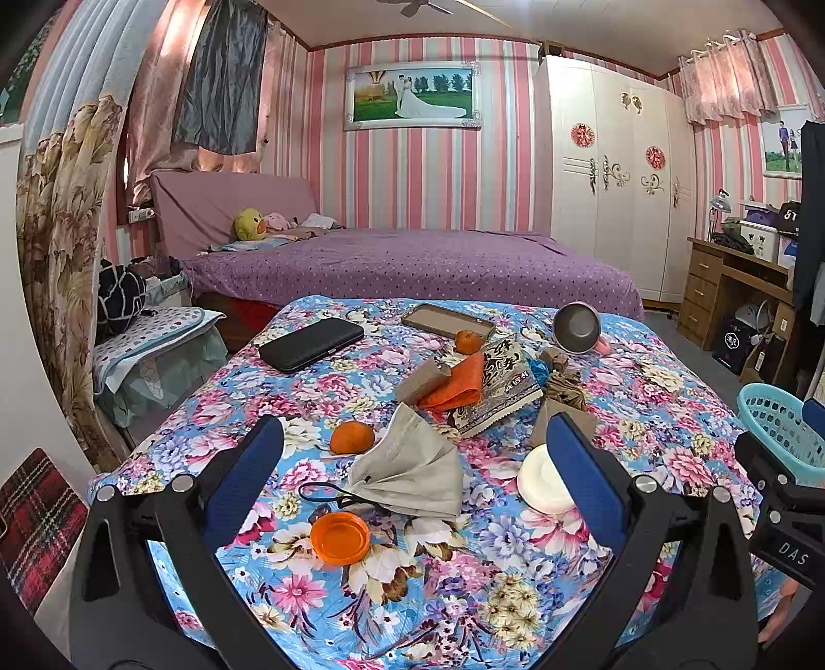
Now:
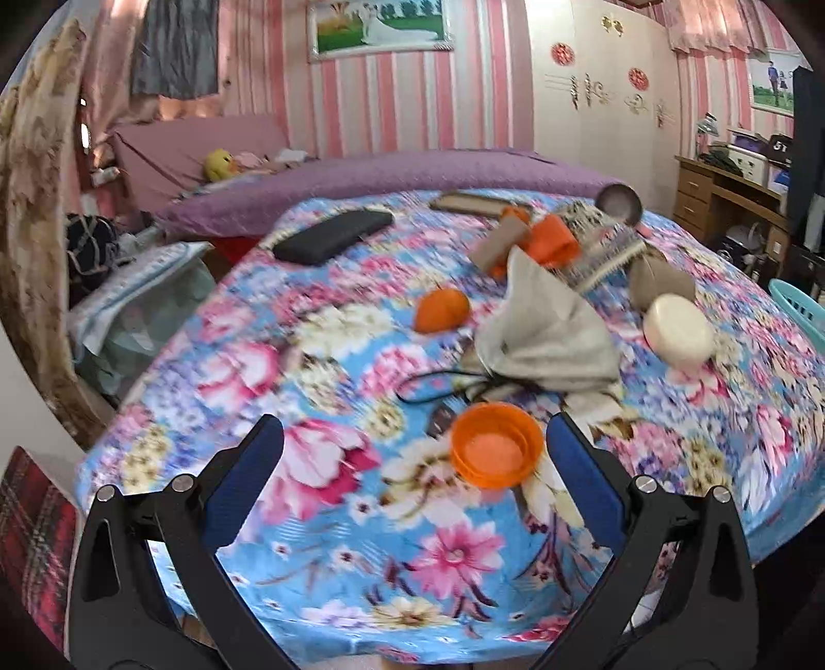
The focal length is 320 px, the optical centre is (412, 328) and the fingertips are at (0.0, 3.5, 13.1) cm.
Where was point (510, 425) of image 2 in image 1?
[355, 529]
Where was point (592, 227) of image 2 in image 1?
[506, 369]
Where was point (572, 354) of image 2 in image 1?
[416, 492]
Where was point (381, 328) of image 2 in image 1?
[308, 442]
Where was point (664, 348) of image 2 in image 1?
[524, 493]
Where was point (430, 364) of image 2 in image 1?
[328, 476]
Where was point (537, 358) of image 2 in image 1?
[387, 490]
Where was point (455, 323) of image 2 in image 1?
[355, 450]
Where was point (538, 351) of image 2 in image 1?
[389, 485]
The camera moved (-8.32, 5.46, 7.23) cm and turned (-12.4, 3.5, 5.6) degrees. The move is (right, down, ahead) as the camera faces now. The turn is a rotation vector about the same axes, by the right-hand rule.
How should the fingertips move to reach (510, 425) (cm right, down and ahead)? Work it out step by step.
Match in image 1: (355, 529)
Lens distortion: too large to triangulate
Depth by eye: about 13.6 cm
Right of the camera: about 4.5 cm
Down from the camera: about 4.4 cm
Offset = (right, down, depth) - fingertips = (4.5, 4.4, 13.6) - (0.0, 3.5, 13.1) = (4.5, 0.9, 0.5) cm
Is that point where the fingertips would close? maybe
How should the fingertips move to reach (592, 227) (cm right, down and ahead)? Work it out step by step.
Match in image 1: (506, 369)
Lens distortion: too large to triangulate
Depth by eye: about 23.4 cm
Right of the camera: about 15.6 cm
Down from the camera: about -8.7 cm
Offset = (right, down, depth) - fingertips = (15.6, -8.7, 23.4) - (0.0, 3.5, 13.1) = (15.6, -12.2, 10.3) cm
Is that point where the fingertips would close? no
